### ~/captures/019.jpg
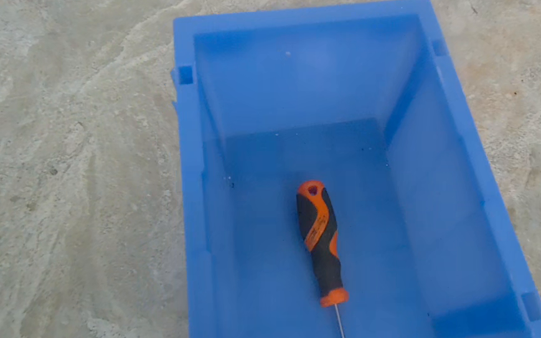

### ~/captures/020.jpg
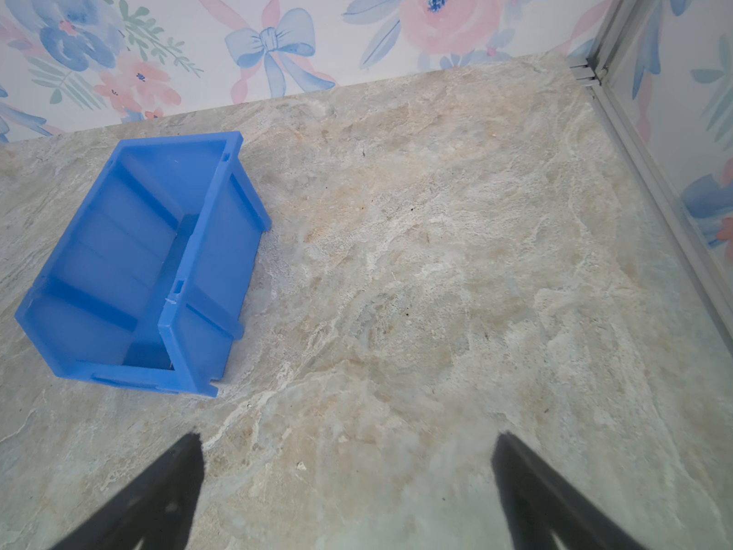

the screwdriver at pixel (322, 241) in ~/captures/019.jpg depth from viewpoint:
28.4 cm.
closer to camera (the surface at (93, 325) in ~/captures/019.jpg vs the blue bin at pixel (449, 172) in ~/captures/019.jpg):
The blue bin at pixel (449, 172) in ~/captures/019.jpg.
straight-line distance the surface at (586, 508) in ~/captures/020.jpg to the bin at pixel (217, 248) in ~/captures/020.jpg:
30.8 cm.
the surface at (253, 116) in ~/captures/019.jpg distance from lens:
31.2 cm.
